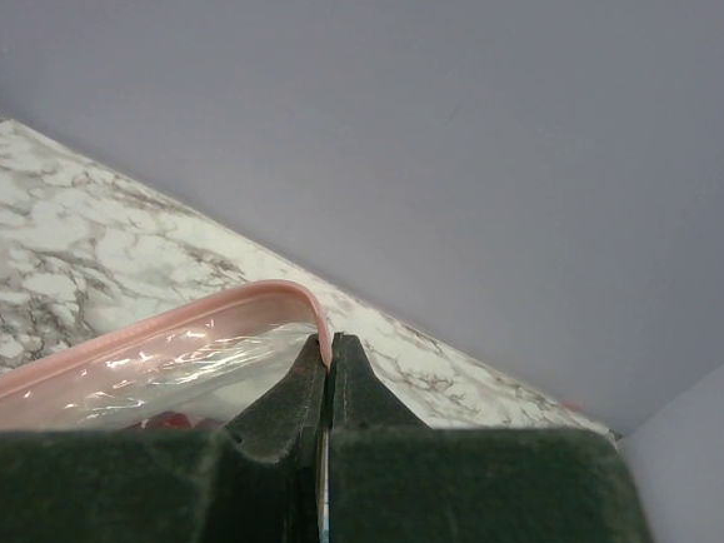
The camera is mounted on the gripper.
**What's the distance from my viewpoint to pixel [144, 48] (centimetres)?**
Around 66.3 cm

**Give me the direct distance from pixel [379, 133] to pixel [378, 384]. Report lengths in centimetres.**
Around 59.3 cm

**Not the pixel distance, the real one: how far is pixel [365, 235] from pixel [248, 65] (centimetres)?**
Around 28.5 cm

**In this picture, how far from the camera is pixel [449, 30] (centimetres)?**
Around 57.4 cm

**how far is it pixel [673, 459] to pixel [144, 48]
Report lengths in centimetres.**
Around 96.4 cm

**Find the difference in distance from the camera, pixel [379, 133] versus pixel [378, 384]. Report lengths in centimetres.**
Around 55.5 cm

**Looking at this photo, would you say pixel [248, 65] is nearer to the camera than pixel [365, 235]?**
Yes

**what depth is pixel [673, 459] at
Report lengths in centimetres.**
Around 72.5 cm

